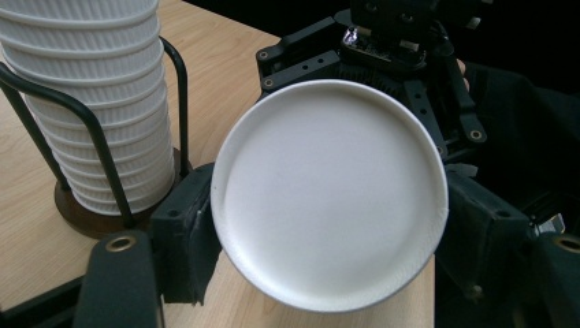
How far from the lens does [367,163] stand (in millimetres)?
77

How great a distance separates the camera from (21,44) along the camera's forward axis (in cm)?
13.7

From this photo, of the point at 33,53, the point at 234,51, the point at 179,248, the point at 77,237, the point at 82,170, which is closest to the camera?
the point at 179,248

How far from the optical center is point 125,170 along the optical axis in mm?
201

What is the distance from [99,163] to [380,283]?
18.8 centimetres

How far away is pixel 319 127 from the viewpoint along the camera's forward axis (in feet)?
0.25

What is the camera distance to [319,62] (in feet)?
0.57

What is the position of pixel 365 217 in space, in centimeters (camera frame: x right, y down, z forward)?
(2.0, 1.4, 7.7)

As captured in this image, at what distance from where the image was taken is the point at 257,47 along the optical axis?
0.51 meters

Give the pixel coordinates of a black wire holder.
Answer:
(103, 160)

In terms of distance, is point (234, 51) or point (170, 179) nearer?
point (170, 179)

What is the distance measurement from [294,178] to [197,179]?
2.9 centimetres

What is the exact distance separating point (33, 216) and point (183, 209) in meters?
0.24

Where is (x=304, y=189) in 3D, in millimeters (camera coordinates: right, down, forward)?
(4, 7, 78)

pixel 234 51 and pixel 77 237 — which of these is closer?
pixel 77 237

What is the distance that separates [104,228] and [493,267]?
0.24 m

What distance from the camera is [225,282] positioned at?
22.6 centimetres

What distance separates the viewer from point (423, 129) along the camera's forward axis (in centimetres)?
7.4
